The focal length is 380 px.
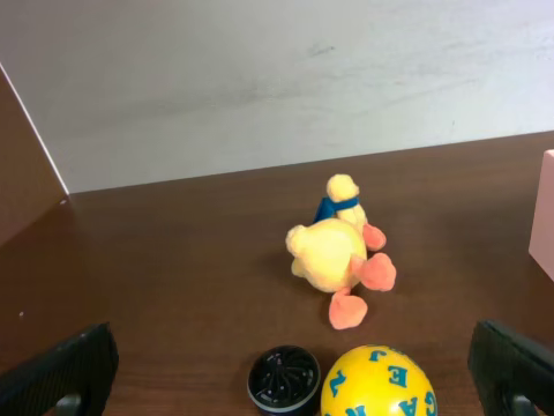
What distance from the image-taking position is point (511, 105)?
54.2 cm

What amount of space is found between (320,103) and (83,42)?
38.4 cm

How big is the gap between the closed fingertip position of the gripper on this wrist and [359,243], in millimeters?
246

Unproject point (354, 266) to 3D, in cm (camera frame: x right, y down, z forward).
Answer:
(6.6, 4.9, 31.4)

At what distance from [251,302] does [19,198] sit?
0.512 m

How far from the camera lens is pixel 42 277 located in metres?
0.492

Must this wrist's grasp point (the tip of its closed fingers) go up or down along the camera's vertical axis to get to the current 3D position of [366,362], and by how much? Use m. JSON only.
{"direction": "down", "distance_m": 0.058}

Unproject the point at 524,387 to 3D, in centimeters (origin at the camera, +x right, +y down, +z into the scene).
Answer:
(5.0, 3.6, 7.2)

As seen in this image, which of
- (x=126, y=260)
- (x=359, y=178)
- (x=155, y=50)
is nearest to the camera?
(x=126, y=260)

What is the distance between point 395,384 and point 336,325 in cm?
10.7

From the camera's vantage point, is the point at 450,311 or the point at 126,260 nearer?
the point at 450,311

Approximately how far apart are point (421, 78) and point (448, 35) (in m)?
0.065

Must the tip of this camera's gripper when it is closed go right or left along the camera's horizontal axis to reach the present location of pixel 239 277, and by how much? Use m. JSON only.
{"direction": "left", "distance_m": 0.043}

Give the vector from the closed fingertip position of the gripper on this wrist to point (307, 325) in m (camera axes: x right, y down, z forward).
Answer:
(0.023, 0.068, 0.230)

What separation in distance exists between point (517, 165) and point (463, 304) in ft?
0.905

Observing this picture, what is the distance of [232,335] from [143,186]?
1.451 ft

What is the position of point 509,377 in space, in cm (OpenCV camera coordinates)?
(4.9, 3.6, 7.6)

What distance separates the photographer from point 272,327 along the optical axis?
1.087 feet

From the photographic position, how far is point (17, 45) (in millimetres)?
620

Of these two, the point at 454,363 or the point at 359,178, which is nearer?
the point at 454,363

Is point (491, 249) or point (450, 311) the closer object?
point (450, 311)

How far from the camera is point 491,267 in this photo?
0.333 meters

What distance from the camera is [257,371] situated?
26.4 cm

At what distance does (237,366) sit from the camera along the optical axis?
0.302 metres

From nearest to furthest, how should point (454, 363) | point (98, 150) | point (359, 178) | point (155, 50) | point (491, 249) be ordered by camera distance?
1. point (454, 363)
2. point (491, 249)
3. point (359, 178)
4. point (155, 50)
5. point (98, 150)

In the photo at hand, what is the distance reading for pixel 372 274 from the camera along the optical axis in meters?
0.296

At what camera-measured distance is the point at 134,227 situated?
1.847 feet
